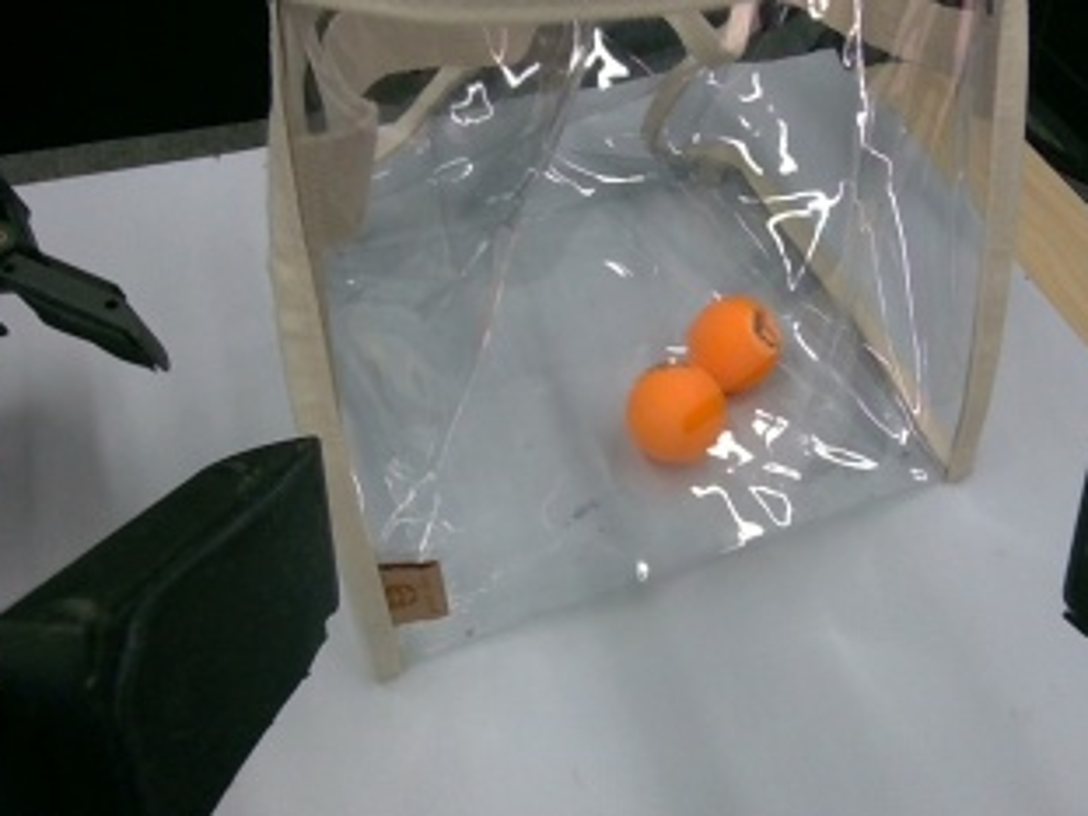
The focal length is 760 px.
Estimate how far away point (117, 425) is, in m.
0.305
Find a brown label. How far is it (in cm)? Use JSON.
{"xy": [411, 583], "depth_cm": 23.2}
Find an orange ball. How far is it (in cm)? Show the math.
Position in the image: (676, 404)
Edges: (640, 448), (709, 378)
Size in pixels = sqrt((709 - 640)^2 + (448 - 378)^2) = 98 px
True size: about 4.0 cm
Depth = focal length * true size / size in pixels = 760 * 4.0 / 98 = 31.0 cm
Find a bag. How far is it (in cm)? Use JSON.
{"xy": [571, 173], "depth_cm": 40.1}
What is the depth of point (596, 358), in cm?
34.2
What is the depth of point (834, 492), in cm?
31.7
